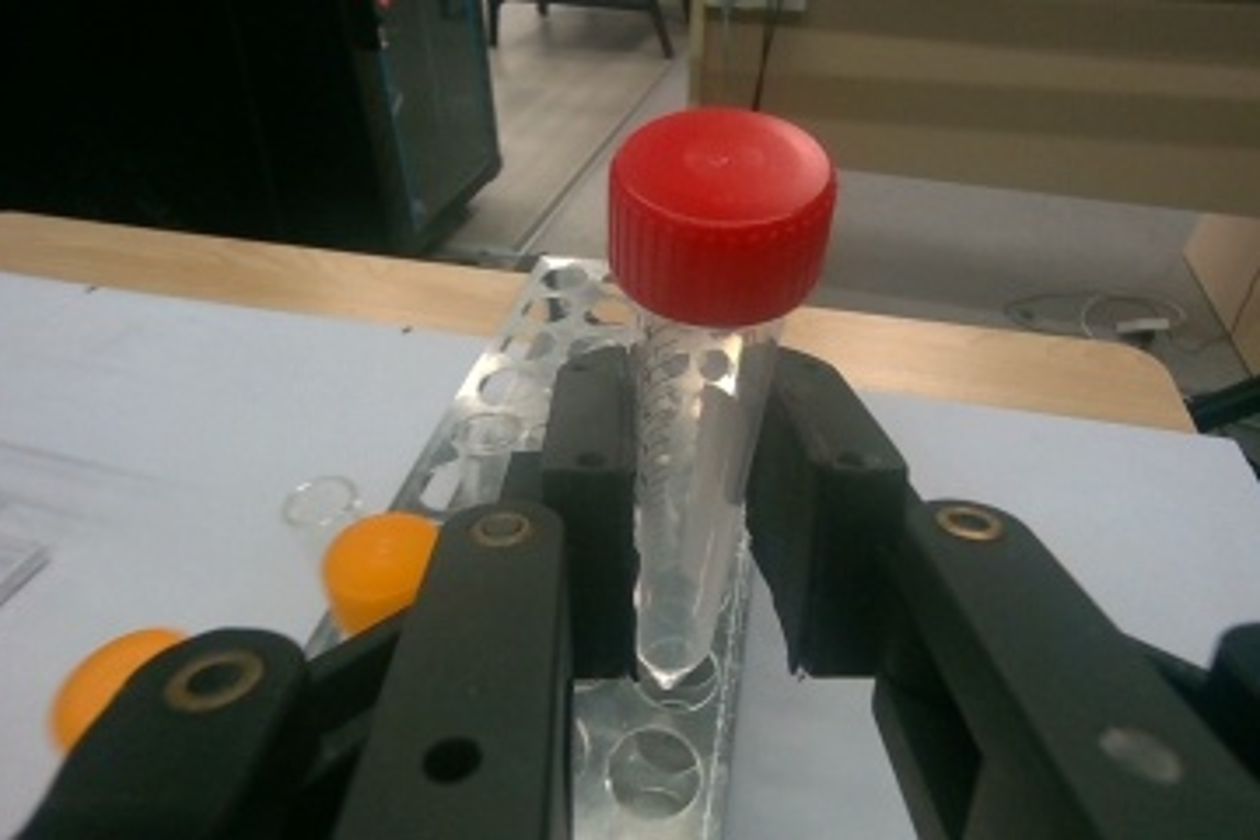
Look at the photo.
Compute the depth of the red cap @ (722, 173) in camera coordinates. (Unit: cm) I'd say 6cm.
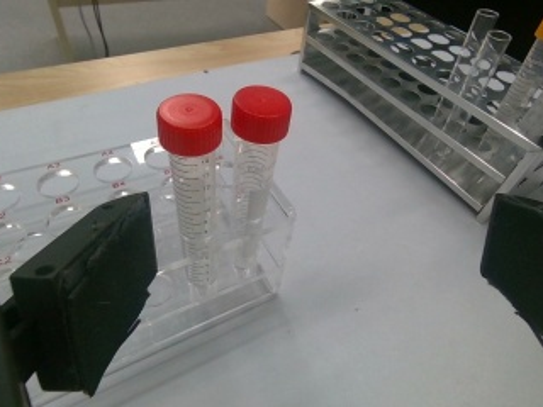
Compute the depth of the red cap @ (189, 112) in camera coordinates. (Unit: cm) I'd say 12cm.
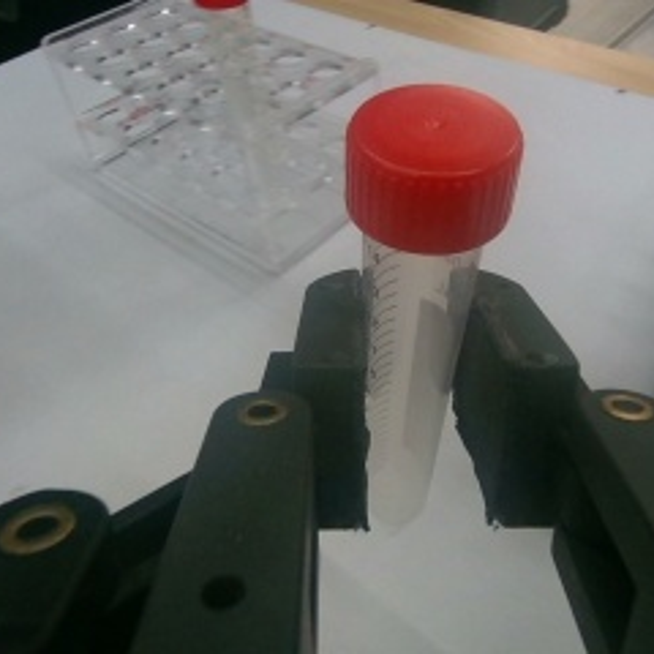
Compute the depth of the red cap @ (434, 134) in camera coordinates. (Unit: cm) I'd say 6cm.
